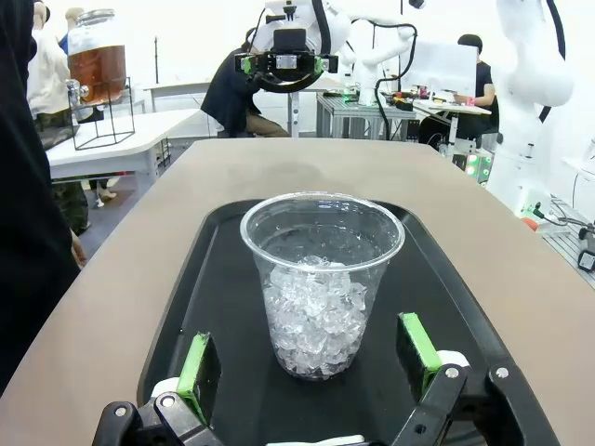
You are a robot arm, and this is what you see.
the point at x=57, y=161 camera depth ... 68.0cm
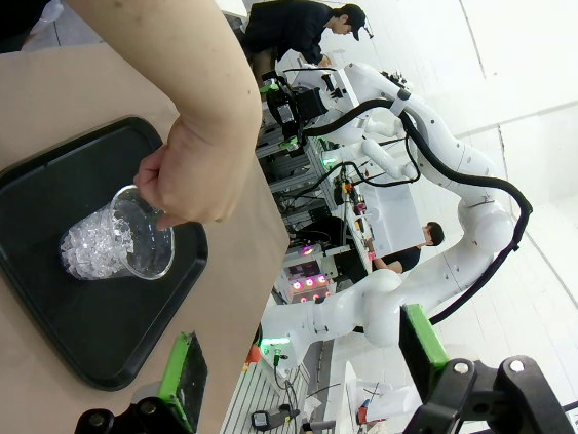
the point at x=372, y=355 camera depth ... 339.3cm
